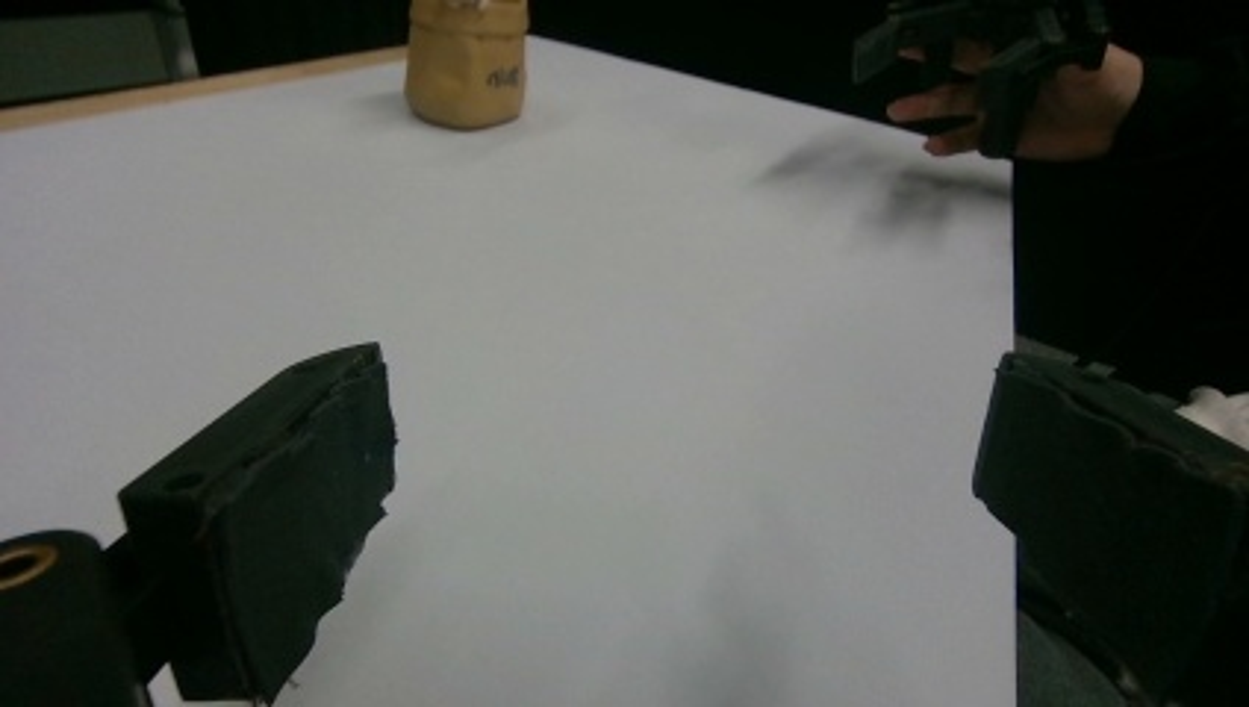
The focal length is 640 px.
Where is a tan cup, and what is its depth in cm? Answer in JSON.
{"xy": [466, 36], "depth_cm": 39.9}
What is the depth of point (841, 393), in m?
0.251
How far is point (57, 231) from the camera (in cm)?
26.7
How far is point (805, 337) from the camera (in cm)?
28.1
